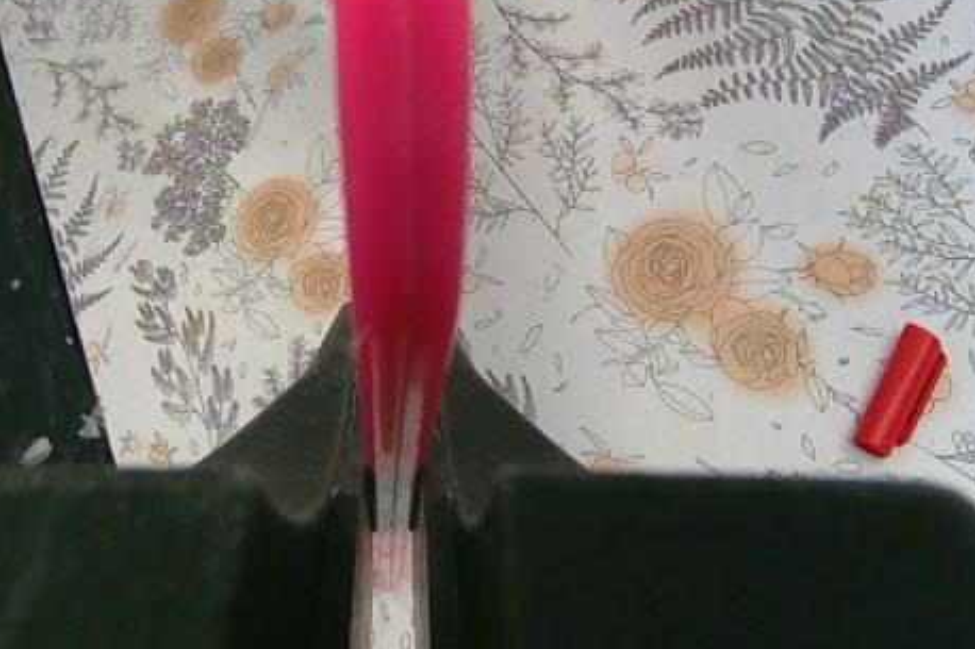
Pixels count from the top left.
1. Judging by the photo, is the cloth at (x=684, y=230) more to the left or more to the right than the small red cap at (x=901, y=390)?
Left
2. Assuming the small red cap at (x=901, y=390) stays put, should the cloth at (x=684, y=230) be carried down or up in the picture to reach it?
Down
